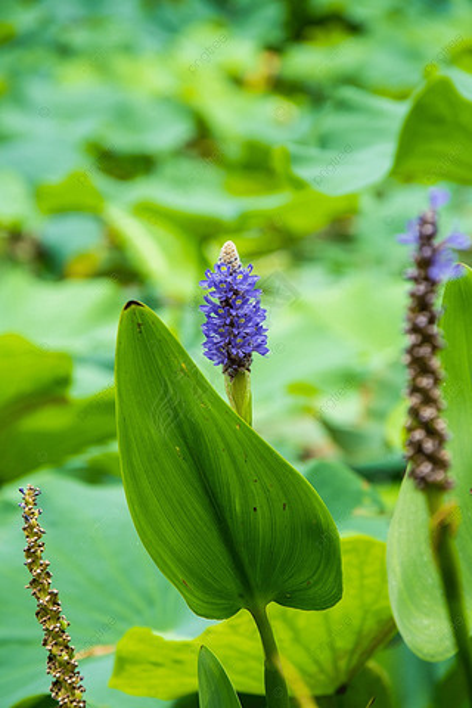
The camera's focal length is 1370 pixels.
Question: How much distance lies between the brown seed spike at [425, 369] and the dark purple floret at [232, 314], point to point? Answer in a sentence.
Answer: A string stretched from the brown seed spike at [425, 369] to the dark purple floret at [232, 314] would measure 135 mm.

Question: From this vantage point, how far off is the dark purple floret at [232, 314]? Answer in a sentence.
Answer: From where the picture was taken, the dark purple floret at [232, 314] is about 718 mm away.

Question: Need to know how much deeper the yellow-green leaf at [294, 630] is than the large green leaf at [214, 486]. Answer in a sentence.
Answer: Along the optical axis, the yellow-green leaf at [294, 630] is offset behind the large green leaf at [214, 486] by 128 mm.

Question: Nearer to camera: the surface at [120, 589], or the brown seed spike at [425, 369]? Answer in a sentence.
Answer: Weighing the surface at [120, 589] against the brown seed spike at [425, 369] for camera distance, the nearer is the brown seed spike at [425, 369].

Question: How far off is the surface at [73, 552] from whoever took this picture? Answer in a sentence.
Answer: The distance between the lens and the surface at [73, 552] is 1055 mm.

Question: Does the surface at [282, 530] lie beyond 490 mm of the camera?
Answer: Yes

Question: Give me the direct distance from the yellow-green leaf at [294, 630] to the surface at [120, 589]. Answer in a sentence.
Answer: Going straight from the yellow-green leaf at [294, 630] to the surface at [120, 589] covers 207 mm.

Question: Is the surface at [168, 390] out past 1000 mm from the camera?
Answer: No

